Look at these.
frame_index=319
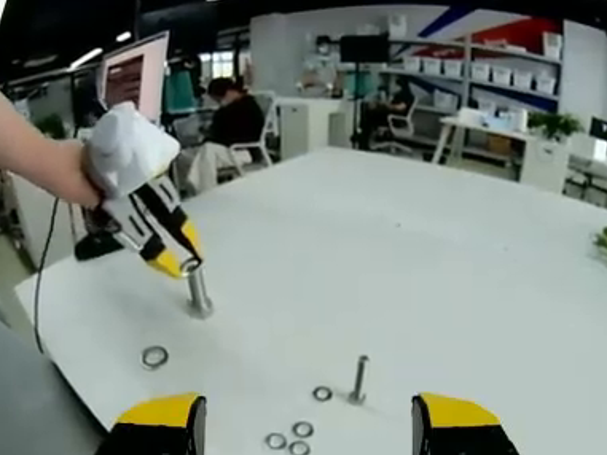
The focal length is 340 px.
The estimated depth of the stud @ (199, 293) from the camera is 0.399m.
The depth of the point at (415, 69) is 4.958m.
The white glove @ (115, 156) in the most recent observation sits 0.246m from the camera.
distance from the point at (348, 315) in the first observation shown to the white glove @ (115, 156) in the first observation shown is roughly 0.319m
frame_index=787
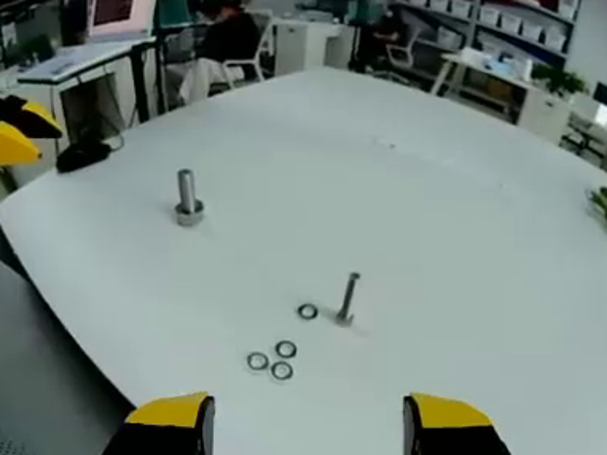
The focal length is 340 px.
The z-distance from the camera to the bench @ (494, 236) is 0.429m.
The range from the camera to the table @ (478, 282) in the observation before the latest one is 0.468m.
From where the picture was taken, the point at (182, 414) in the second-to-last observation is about 0.085m away.
